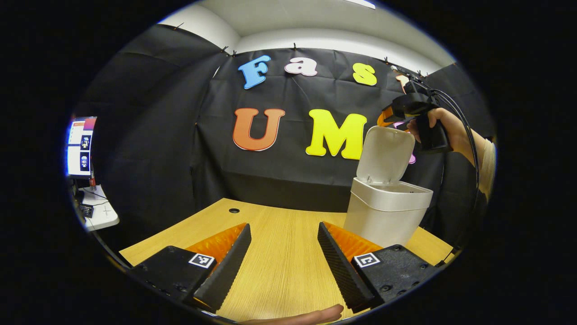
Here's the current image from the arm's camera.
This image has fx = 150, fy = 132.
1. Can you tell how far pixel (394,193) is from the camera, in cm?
20 cm.
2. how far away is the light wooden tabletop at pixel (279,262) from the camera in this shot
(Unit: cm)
30 cm.
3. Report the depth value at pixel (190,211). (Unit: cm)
70 cm.
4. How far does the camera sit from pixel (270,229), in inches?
19 in.
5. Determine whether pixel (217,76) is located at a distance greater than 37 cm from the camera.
Yep.
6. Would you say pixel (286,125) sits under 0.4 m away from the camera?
Nope.
